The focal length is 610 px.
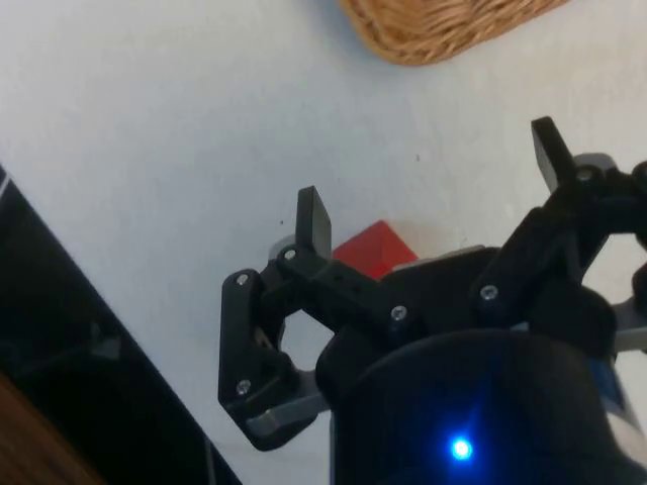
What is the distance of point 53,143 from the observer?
441 mm

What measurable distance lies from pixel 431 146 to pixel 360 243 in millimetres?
89

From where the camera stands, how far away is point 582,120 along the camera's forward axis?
1.321ft

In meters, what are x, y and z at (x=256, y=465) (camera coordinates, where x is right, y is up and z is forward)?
(-0.075, -0.229, 0.667)

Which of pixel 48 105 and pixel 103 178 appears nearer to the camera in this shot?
pixel 48 105

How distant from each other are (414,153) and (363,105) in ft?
0.164

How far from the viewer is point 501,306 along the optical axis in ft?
0.430

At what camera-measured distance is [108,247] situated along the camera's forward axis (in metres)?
0.495

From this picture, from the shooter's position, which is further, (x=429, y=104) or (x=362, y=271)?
(x=362, y=271)

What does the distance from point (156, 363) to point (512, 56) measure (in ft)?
1.328

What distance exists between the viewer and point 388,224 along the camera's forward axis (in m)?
0.462

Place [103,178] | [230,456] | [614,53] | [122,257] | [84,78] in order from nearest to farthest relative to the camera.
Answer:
[614,53] → [84,78] → [103,178] → [122,257] → [230,456]

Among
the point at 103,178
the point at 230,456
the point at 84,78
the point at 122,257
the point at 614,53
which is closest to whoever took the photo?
the point at 614,53

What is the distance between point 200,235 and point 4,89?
6.52 inches

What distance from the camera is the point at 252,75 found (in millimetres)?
398

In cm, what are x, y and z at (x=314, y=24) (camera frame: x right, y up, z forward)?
(-0.7, 13.9, 37.6)

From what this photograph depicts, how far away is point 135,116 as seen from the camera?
1.384 feet

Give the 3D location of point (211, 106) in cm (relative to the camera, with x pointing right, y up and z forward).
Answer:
(-7.6, 9.9, 41.3)

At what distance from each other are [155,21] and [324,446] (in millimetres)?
440

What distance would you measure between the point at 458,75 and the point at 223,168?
173 mm

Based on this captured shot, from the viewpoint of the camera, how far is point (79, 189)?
0.463 meters

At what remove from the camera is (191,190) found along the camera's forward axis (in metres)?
0.456

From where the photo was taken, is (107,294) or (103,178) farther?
(107,294)
